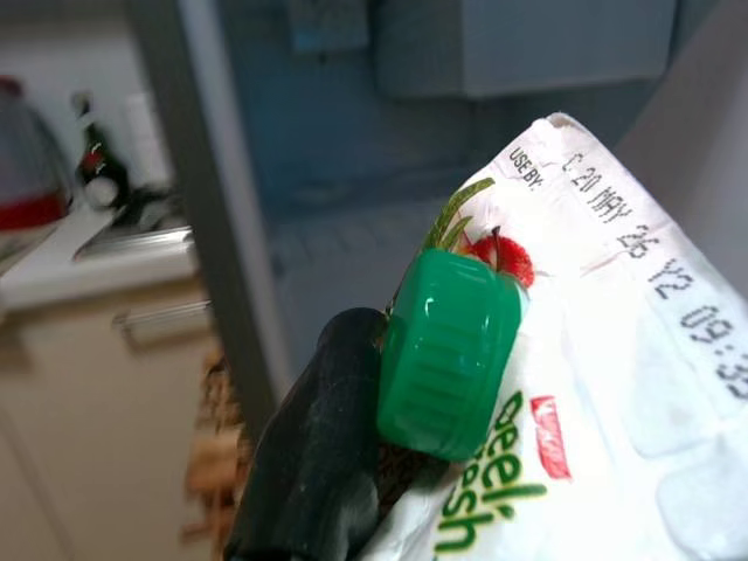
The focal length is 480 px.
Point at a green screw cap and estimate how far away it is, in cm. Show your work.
Position in the image: (458, 309)
Edges: (416, 449), (472, 260)
Apparent size = √((472 − 416)² + (449 − 260)²) = 197 px
Actual size ≈ 2.6 cm
Depth = focal length × actual size / apparent size = 480 × 2.6 / 197 = 6.3 cm
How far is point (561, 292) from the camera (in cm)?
6.6
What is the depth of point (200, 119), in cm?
21.5
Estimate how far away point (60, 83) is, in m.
0.943
